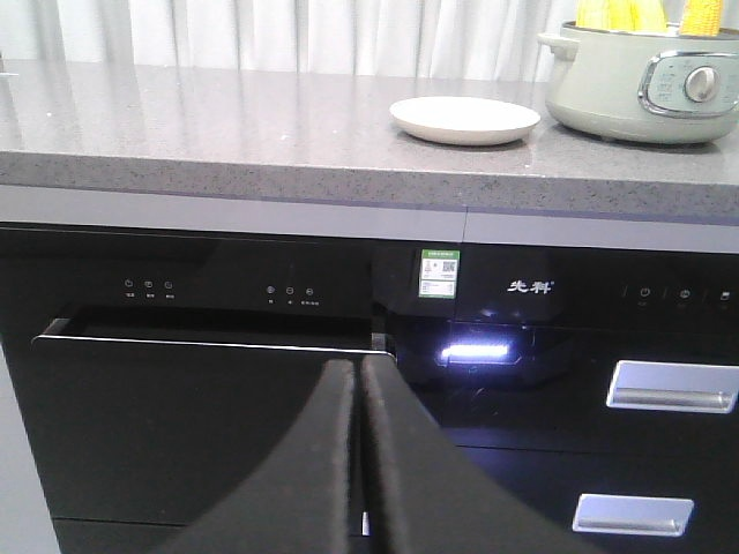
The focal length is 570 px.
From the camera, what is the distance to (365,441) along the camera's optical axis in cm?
10.6

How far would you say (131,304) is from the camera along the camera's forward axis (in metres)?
0.718

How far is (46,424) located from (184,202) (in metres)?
0.395

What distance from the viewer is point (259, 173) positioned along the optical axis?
63.6 centimetres

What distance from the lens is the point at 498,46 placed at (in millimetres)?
1160

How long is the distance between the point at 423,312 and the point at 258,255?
0.214 m

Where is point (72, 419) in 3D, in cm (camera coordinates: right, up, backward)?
(-38.5, -22.7, -79.2)

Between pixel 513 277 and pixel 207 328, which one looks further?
pixel 207 328

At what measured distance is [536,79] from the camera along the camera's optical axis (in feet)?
3.879

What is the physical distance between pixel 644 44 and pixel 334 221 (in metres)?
0.411

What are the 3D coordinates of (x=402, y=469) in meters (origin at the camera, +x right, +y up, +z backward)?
(0.006, -0.029, -0.077)

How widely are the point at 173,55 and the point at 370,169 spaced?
77.1 centimetres

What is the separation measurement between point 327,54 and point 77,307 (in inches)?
28.43

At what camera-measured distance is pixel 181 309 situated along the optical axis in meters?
0.722

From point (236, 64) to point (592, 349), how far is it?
894 millimetres

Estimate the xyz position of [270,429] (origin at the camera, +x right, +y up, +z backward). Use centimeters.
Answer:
(-11.5, -24.1, -78.8)

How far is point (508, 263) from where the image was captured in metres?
0.677

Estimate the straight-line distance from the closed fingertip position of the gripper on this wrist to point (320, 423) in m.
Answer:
0.031

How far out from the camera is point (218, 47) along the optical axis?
46.95 inches

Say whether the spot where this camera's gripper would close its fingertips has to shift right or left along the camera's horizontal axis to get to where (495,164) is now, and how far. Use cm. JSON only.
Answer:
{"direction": "right", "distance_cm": 16.0}

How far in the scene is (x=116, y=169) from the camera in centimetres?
64.2

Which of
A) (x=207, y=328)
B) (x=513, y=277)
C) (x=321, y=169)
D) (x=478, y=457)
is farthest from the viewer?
(x=478, y=457)

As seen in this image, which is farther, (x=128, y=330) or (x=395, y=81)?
(x=395, y=81)

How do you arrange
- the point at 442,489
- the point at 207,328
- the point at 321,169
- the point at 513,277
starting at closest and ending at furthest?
the point at 442,489 → the point at 321,169 → the point at 513,277 → the point at 207,328

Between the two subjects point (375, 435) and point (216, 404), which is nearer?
point (375, 435)

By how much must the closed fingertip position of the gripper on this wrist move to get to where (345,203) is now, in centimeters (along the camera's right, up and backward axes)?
(-1.1, 8.6, -52.9)

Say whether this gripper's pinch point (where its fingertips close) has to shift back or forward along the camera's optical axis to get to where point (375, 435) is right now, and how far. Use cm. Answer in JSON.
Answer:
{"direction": "back", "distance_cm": 3.0}
